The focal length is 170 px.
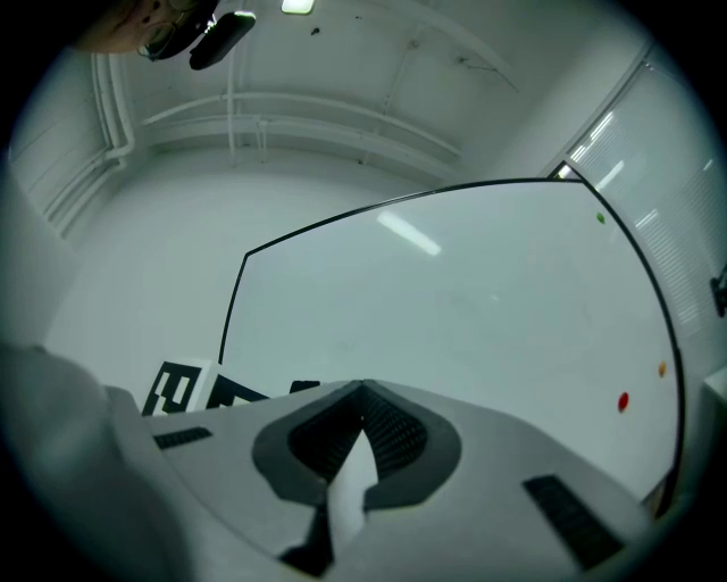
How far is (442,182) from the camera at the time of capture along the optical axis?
79.98 inches

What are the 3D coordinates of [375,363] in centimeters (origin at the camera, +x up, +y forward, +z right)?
(-11.6, 26.8, 1.8)

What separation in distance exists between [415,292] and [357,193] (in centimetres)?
153.5

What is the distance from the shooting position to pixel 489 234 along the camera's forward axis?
30.0 cm

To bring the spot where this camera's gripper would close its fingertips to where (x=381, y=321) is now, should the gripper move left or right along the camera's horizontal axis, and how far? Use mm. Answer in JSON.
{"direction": "right", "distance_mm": 36}

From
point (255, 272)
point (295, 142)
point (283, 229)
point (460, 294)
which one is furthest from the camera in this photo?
point (295, 142)

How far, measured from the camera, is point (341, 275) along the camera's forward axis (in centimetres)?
36.4

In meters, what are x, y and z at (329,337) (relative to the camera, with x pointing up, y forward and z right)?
(-0.084, 0.312, -0.065)

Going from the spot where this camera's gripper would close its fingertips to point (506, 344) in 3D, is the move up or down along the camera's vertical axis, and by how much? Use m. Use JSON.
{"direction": "down", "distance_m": 0.029}

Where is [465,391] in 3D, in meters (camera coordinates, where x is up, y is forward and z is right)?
(-0.146, 0.210, 0.147)

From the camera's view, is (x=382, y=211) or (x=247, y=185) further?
(x=247, y=185)

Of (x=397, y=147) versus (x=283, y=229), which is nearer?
(x=283, y=229)

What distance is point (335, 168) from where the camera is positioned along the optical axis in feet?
5.222

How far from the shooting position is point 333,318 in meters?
0.326

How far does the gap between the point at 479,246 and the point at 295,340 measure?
1.366ft

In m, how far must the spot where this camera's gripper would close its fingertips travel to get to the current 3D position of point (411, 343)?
0.181

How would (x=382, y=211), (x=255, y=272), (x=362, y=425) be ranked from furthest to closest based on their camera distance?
(x=255, y=272) > (x=382, y=211) > (x=362, y=425)

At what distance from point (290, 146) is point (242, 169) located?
0.726 metres

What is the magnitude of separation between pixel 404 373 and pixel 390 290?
0.481ft

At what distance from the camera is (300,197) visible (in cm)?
123.3

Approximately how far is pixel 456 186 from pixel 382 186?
1617mm

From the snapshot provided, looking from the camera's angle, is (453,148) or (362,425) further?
(453,148)

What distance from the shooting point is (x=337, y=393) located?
8.8cm

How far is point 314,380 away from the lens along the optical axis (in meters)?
0.285

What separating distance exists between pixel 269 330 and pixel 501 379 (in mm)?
454

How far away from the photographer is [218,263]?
790mm

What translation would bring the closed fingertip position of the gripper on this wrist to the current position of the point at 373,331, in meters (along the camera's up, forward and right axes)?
(-0.015, 0.186, 0.022)
